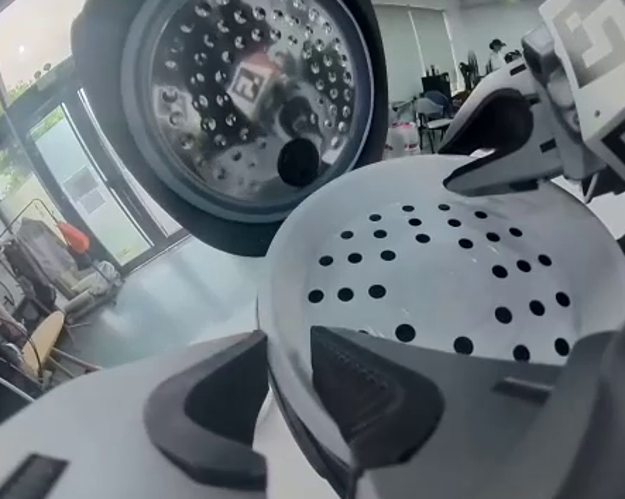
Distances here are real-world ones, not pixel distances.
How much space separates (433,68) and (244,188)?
5.090m

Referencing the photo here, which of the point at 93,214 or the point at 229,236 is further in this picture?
the point at 93,214

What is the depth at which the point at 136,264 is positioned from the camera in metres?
2.374

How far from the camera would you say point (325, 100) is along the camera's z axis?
0.166 metres

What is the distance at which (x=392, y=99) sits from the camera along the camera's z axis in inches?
122.69

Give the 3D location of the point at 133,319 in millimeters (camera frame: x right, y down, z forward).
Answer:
(-1780, 772, 1707)

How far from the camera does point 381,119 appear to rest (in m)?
0.201

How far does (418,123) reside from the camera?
9.428 ft

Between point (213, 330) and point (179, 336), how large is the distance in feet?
1.124

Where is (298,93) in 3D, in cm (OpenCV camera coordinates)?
(-0.9, -13.2, 15.3)

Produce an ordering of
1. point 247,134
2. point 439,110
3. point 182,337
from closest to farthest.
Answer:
point 247,134
point 182,337
point 439,110

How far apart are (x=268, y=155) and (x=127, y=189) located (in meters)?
2.903

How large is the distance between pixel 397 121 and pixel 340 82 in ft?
10.663

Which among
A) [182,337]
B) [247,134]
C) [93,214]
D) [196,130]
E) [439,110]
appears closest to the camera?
[196,130]

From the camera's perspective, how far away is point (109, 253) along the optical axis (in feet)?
6.963

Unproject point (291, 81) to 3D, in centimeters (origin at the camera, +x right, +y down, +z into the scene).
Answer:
(-1.4, -14.1, 14.6)

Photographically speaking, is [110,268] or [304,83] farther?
[110,268]

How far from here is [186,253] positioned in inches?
91.07

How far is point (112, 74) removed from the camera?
0.222ft

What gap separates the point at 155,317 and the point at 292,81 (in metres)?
2.241

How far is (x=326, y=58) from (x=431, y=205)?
0.160 meters

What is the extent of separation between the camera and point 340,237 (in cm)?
15.6
